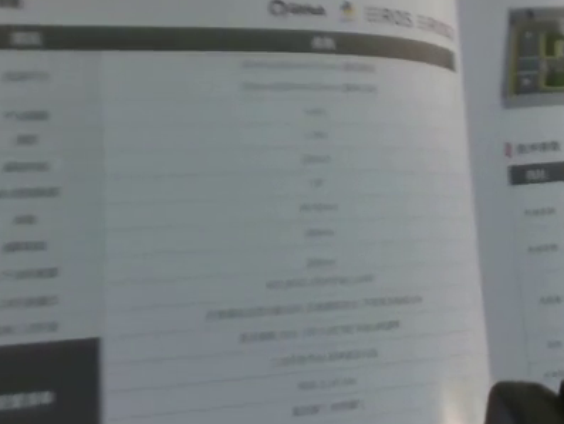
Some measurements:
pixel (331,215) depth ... 0.30 metres.
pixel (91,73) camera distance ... 0.27 metres.
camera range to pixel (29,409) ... 0.24 metres.
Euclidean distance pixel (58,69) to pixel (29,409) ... 0.11 metres.
